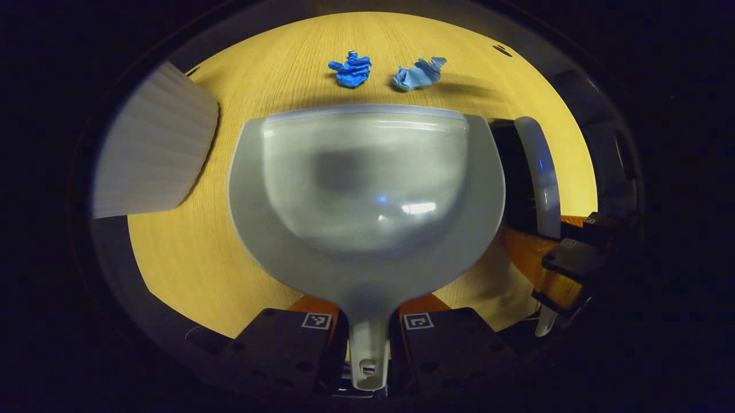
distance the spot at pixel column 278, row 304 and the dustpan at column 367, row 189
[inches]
6.5 inches
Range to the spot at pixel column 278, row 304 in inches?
6.1 inches
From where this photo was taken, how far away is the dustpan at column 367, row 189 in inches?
5.1 inches
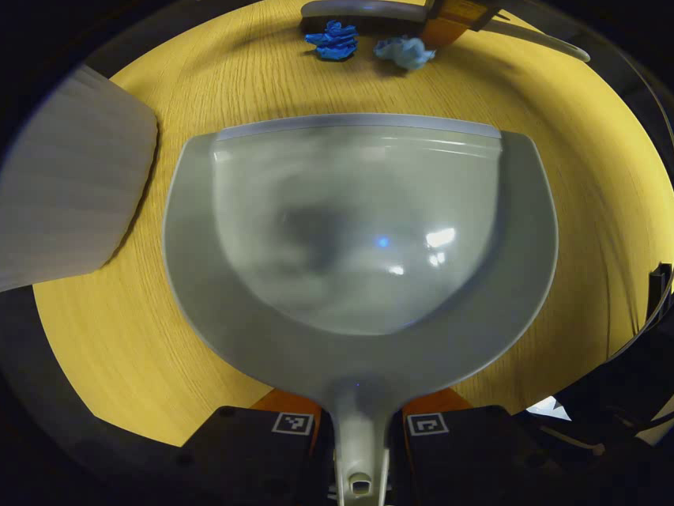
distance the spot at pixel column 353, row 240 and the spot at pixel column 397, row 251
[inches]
0.9 inches
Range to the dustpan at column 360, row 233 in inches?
5.0 inches
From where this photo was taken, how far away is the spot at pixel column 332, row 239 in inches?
5.0 inches
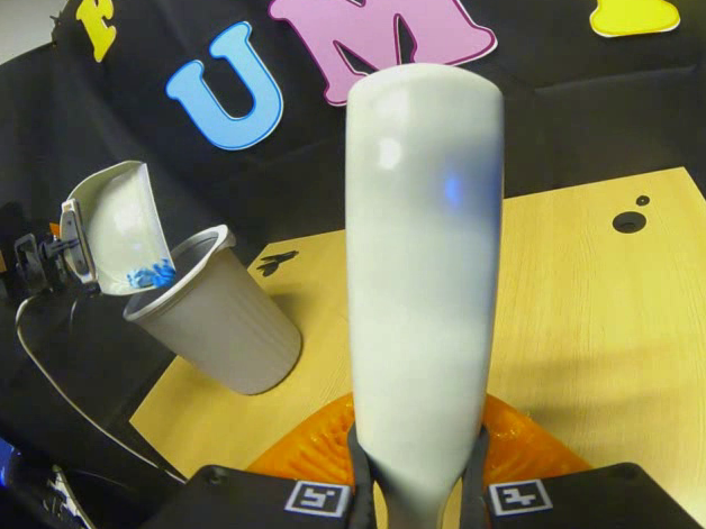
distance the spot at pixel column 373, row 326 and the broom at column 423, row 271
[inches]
0.8 inches
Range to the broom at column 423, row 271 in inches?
3.1 inches
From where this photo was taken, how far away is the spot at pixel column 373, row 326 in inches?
3.4 inches
